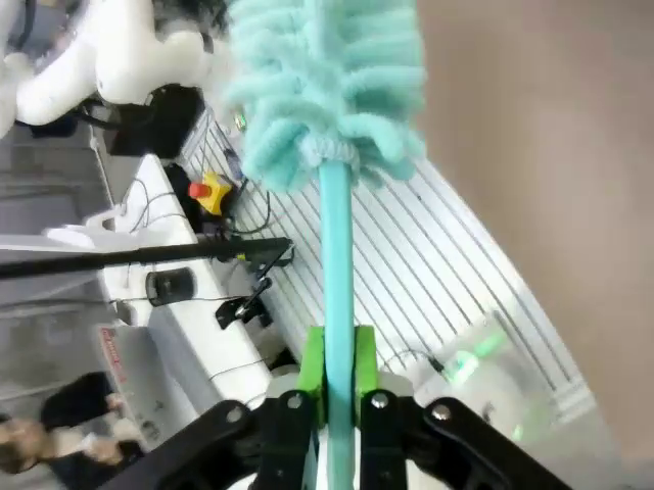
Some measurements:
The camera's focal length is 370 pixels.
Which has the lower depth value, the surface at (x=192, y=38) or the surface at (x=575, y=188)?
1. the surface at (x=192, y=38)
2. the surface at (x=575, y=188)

2

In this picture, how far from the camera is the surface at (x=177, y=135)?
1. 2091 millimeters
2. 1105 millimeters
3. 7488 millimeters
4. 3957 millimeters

1

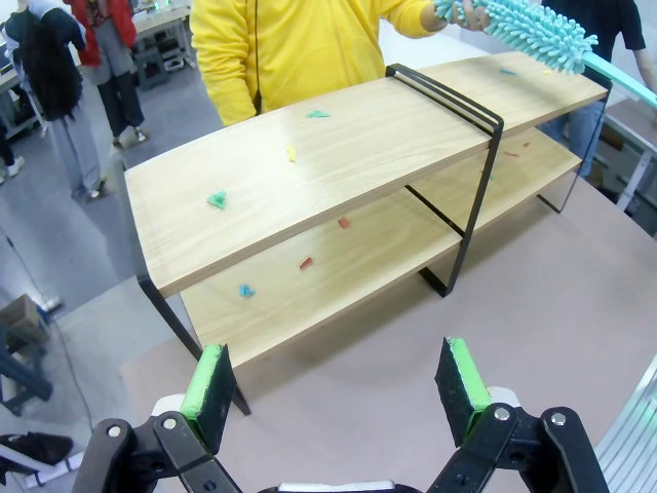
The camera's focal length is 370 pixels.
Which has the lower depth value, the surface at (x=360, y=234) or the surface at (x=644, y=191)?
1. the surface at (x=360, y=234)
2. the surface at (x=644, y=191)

1

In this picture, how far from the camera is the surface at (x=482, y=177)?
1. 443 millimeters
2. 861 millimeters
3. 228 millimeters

1

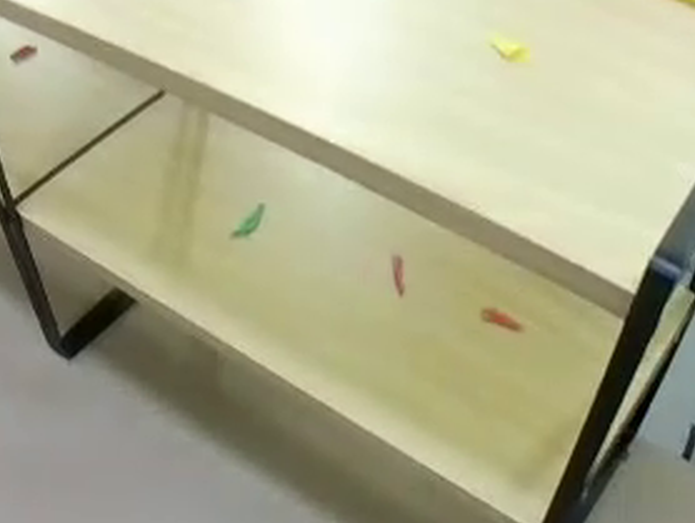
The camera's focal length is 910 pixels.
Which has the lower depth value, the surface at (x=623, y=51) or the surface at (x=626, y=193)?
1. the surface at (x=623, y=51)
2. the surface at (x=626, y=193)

2

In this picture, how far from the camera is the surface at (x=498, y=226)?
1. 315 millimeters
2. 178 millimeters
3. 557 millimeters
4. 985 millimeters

1

